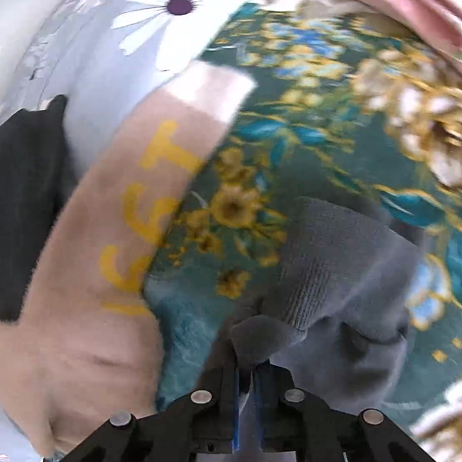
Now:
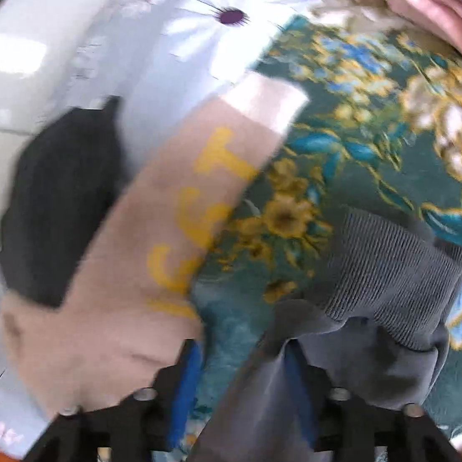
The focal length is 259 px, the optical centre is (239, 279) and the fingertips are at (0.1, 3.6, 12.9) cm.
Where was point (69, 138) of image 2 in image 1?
[20, 141]
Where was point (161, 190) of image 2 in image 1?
[108, 188]
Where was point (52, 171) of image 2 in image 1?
[3, 177]
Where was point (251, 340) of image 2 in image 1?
[208, 334]
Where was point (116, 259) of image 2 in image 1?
[68, 263]
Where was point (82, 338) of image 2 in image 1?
[44, 348]
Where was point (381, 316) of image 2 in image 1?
[345, 312]
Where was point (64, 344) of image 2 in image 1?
[27, 356]
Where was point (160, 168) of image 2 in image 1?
[107, 166]
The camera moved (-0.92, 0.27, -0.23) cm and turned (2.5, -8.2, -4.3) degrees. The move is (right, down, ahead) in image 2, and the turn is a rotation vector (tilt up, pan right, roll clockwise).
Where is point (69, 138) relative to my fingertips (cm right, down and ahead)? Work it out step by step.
Match in image 1: (20, 141)
Lens distortion: too large to triangulate
Depth ≈ 20.0 cm
Right of the camera ≈ -18.1 cm
Down from the camera ≈ -15.0 cm
Offset = (right, down, depth) - fingertips = (-18.1, -15.0, 20.0) - (0.1, 3.6, 12.9) = (-18.2, -18.6, 7.1) cm
Would the fingertips close on that exact spot? no
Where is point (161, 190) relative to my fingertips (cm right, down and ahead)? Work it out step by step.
Match in image 1: (108, 188)
Lens distortion: too large to triangulate
Depth ≈ 21.4 cm
Right of the camera ≈ -7.0 cm
Down from the camera ≈ -8.0 cm
Offset = (right, down, depth) - fingertips = (-7.0, -8.0, 21.4) - (0.1, 3.6, 12.9) = (-7.1, -11.6, 8.5) cm
Would the fingertips close on that exact spot? no
